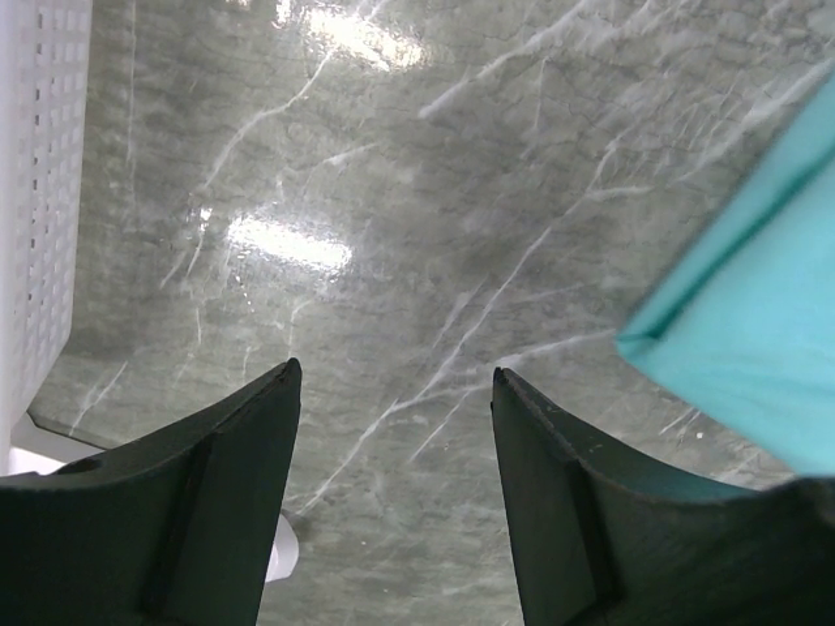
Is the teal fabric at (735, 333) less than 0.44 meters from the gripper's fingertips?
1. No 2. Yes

2

